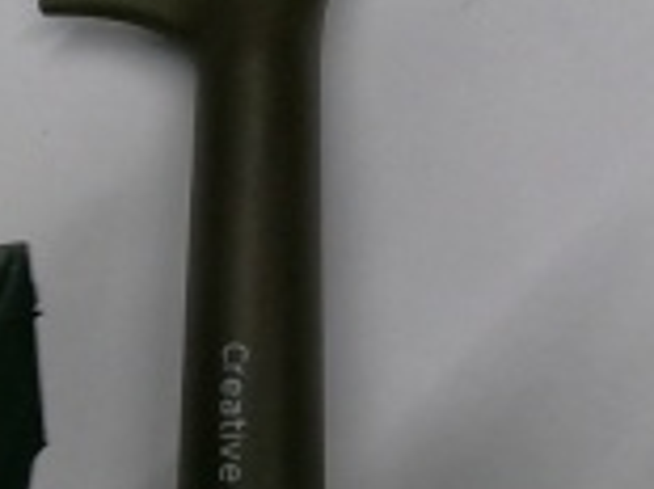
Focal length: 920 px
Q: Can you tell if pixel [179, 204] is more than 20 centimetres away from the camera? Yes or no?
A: No
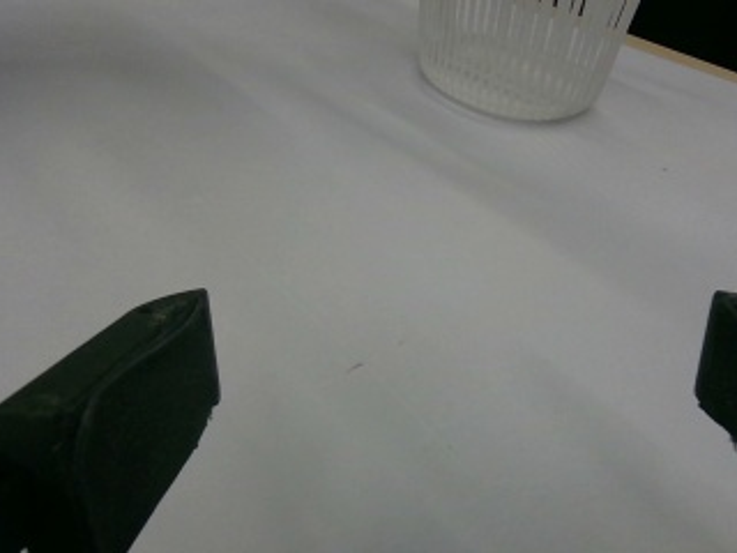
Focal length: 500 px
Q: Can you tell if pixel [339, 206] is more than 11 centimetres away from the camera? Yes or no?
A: Yes
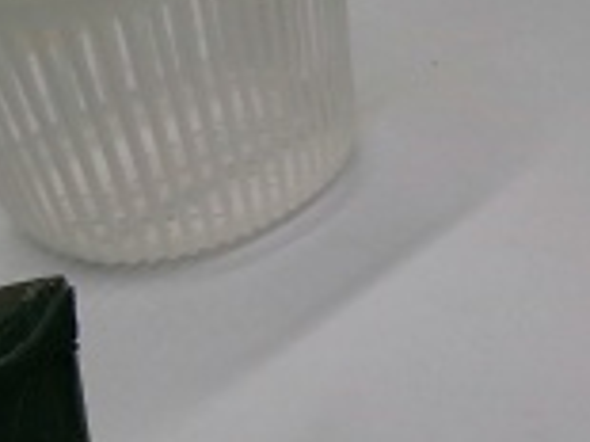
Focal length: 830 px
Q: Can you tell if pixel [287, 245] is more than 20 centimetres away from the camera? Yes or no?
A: Yes
